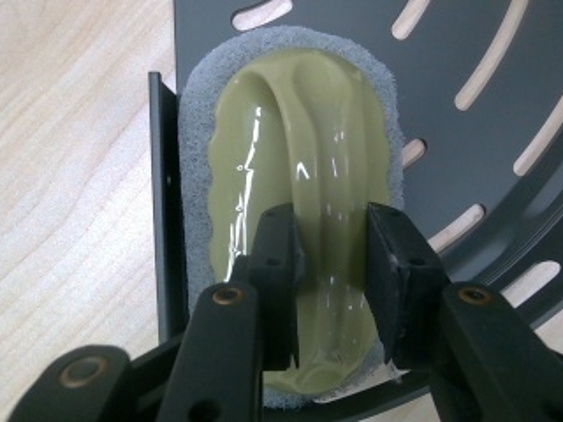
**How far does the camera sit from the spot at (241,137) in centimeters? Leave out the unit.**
11.0

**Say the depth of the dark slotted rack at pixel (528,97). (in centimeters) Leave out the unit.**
16.3

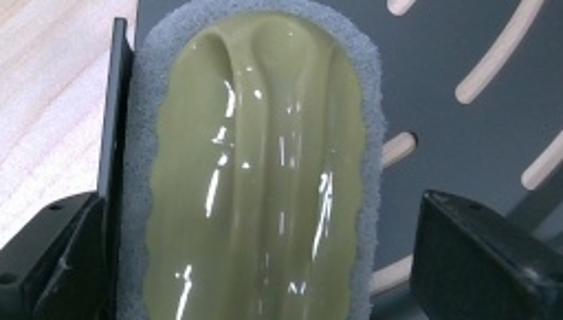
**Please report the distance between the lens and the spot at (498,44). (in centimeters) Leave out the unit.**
18.9

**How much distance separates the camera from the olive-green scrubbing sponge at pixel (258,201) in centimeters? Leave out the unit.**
12.6

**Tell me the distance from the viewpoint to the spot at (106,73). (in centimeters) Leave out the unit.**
16.1

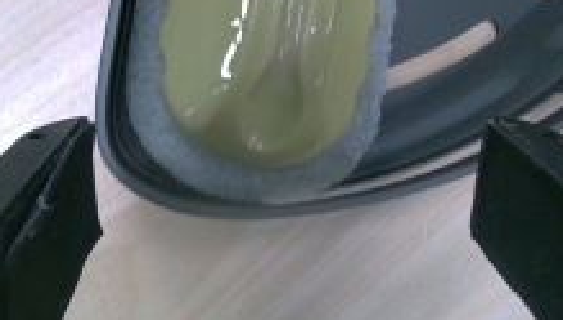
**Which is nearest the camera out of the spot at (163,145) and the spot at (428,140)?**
spot at (163,145)

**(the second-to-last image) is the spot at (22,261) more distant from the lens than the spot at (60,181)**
No

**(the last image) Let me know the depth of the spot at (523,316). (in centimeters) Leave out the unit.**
21.9

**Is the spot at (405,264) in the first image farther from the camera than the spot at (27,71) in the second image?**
No

